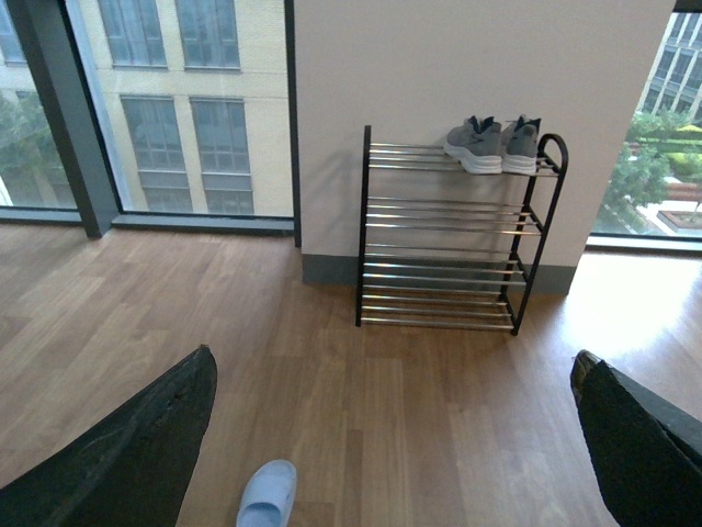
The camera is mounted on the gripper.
Input: Which has the larger distance to the camera, the spot at pixel [610, 296] or the spot at pixel [202, 499]?
Output: The spot at pixel [610, 296]
Input: Determine whether the spot at pixel [93, 322] is positioned at a distance of less than 2700 mm from the camera. (Y/N)
Output: Y
Input: Depth of the spot at pixel [34, 394] from the viewer? In millimeters, please.
Output: Roughly 981 mm
Input: What depth does the camera see the spot at pixel [280, 389] at? In millimeters, please.
Output: Roughly 1001 mm
